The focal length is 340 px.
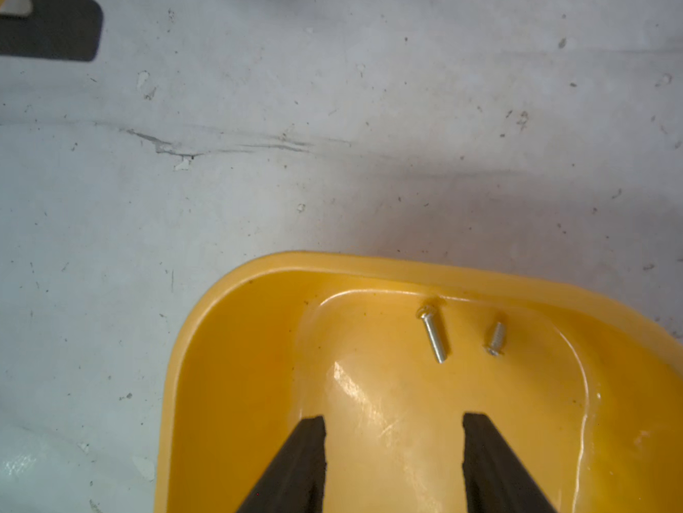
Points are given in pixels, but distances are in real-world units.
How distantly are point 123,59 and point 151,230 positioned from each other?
0.312 feet

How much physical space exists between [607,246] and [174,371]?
168 mm

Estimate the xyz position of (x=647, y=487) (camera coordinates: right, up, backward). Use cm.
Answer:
(9.6, -6.7, -9.8)

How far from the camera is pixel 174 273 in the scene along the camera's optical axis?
0.686 ft

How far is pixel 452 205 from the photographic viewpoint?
5.95 inches

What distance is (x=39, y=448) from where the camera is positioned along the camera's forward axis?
0.831ft

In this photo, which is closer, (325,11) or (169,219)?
(325,11)

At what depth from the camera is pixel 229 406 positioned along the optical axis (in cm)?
14.9

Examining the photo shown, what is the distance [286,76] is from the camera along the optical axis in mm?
179

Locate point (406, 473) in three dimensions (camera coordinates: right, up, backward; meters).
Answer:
(0.031, -0.094, -0.162)

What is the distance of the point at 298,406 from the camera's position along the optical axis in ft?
0.592

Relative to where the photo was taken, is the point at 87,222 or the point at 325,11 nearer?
the point at 325,11

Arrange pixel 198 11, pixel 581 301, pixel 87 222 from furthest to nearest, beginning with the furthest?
1. pixel 87 222
2. pixel 198 11
3. pixel 581 301

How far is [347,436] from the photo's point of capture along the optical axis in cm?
17.2

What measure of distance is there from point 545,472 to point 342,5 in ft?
0.720

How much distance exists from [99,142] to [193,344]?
0.166 meters

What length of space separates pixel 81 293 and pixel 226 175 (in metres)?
0.120

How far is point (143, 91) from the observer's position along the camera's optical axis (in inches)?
8.35

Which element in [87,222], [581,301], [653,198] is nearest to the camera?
[581,301]

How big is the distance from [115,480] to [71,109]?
0.688 feet

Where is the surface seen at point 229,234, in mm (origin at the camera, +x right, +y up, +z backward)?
(-58, 11, -195)

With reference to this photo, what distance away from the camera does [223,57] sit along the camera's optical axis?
0.192m

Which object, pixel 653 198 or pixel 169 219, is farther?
pixel 169 219
